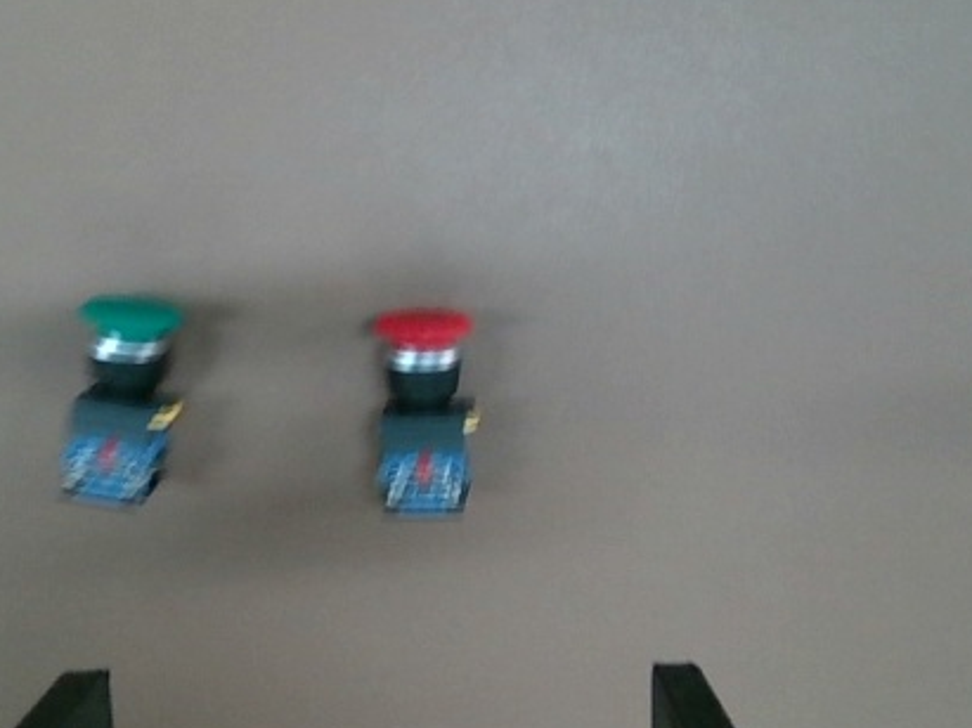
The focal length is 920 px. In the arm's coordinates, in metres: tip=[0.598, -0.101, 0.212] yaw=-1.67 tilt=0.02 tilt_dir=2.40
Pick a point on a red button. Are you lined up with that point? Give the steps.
Red button: pixel (426, 398)
Spot straight below the gripper: (416, 434)
Error right in the picture ≈ 0.005 m
Error up in the picture ≈ 0.014 m
Picture right, in the arm's axes = (cos(yaw), sin(yaw)) = (cos(-1.67), sin(-1.67)) = (-0.099, -0.995)
Picture up, in the arm's axes = (-sin(yaw), cos(yaw)) = (0.995, -0.099)
Move = error right × picture right + error up × picture up = 0.005 × (-0.099, -0.995) + 0.014 × (0.995, -0.099) = (0.013, -0.006) m
New position = tip + move = (0.598, -0.101) + (0.013, -0.006) = (0.611, -0.107) m
Length of the move = √(0.013² + (-0.006)²) = 0.014 m
Lined up (within 0.02 m)? 0.014 < 0.02, so yes
